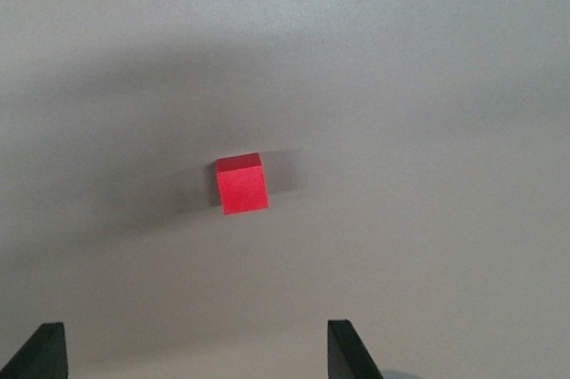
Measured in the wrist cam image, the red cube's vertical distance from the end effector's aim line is 1 inch up.
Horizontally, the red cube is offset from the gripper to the right.
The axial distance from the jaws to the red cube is 7 inches.
